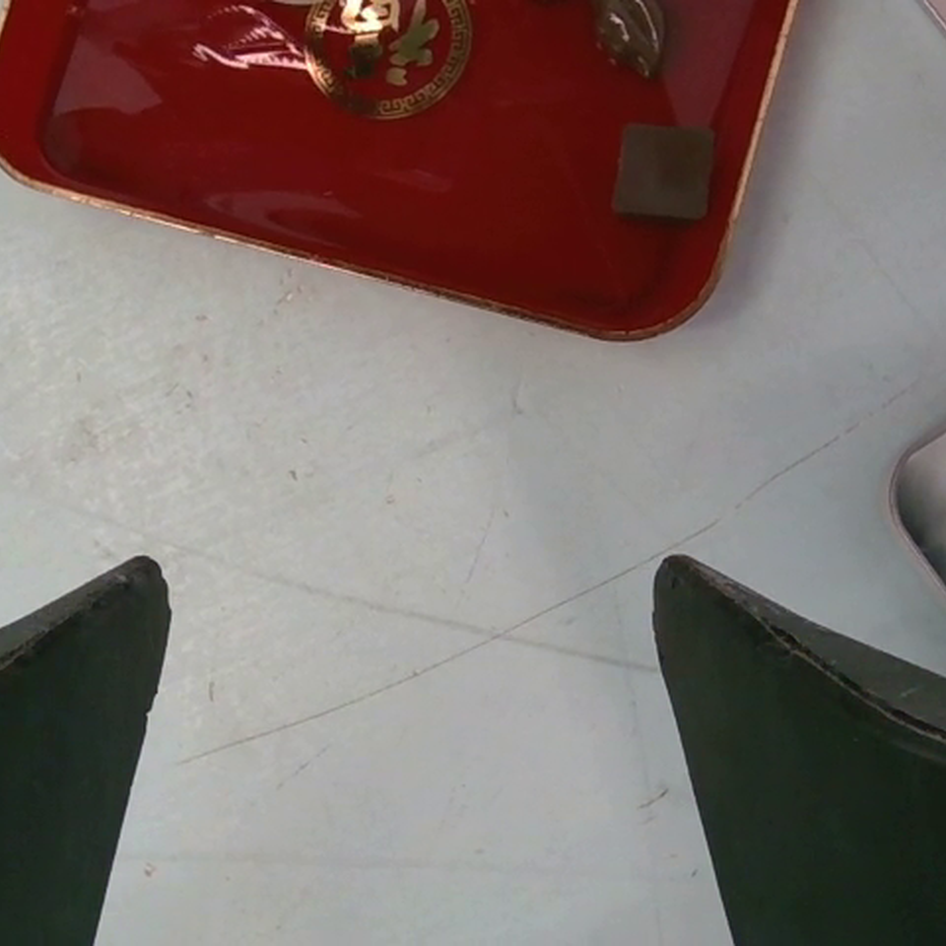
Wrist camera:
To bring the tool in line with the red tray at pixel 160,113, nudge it left.
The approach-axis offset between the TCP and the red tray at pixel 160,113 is 19.5 centimeters.
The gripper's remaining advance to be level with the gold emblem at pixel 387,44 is 20.4 centimeters.
